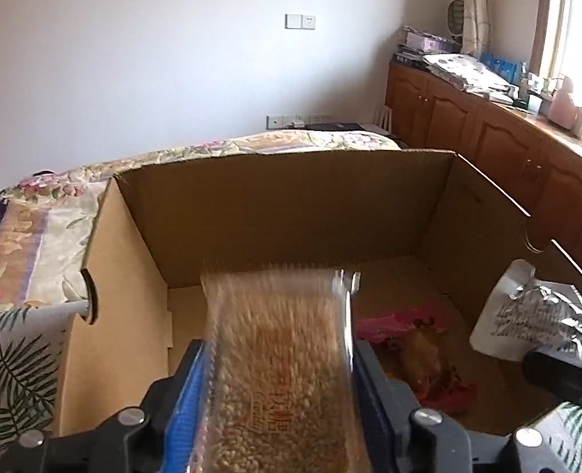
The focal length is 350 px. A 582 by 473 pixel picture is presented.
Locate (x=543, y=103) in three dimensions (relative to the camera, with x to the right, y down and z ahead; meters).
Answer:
(1.188, -0.644, 1.260)

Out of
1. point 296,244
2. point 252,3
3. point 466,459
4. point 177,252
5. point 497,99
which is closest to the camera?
point 466,459

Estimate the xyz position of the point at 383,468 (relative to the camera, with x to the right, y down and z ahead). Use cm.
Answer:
(2.2, 5.3, 6.7)

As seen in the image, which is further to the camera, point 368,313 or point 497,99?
point 497,99

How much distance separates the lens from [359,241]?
1.100ft

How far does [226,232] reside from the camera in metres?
0.291

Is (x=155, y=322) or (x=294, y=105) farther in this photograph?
(x=294, y=105)

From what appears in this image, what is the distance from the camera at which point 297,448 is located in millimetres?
86

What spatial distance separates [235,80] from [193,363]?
1885mm

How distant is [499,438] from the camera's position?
68 millimetres

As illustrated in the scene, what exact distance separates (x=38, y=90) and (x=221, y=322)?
1969mm

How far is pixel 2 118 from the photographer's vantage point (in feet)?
4.446

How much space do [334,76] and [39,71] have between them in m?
1.633

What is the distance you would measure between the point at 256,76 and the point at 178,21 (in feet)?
1.720

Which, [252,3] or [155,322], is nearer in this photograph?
[155,322]

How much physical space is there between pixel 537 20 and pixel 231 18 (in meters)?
1.566

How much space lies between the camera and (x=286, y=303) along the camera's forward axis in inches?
4.64

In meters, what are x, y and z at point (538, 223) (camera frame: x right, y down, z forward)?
(0.999, -0.070, 1.164)

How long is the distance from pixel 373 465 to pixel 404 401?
0.019 metres

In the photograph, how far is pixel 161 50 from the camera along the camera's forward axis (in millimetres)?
1517

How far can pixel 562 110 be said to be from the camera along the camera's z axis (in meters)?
1.134

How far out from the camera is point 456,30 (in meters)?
1.735

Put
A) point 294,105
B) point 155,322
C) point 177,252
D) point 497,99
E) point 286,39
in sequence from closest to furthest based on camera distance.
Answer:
point 155,322 → point 177,252 → point 497,99 → point 286,39 → point 294,105
